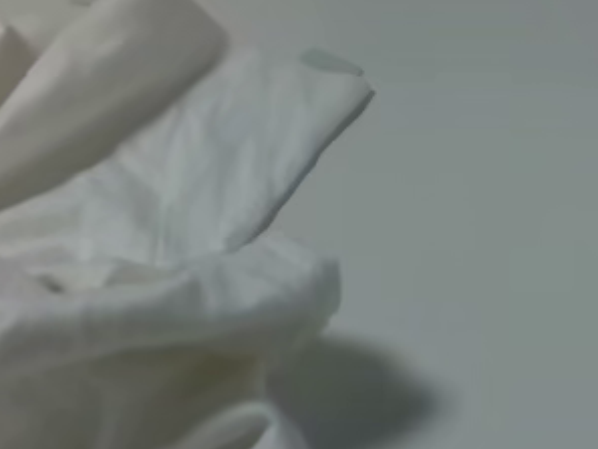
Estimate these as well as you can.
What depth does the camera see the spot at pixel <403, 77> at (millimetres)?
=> About 551 mm from the camera.
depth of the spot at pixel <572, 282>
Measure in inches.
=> Depth: 17.9 in.
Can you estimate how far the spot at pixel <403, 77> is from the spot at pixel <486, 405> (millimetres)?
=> 186 mm
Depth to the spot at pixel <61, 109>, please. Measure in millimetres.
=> 514 mm from the camera.
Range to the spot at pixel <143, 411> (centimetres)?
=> Approximately 39.7 cm.
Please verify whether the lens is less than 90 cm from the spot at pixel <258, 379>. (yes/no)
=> yes
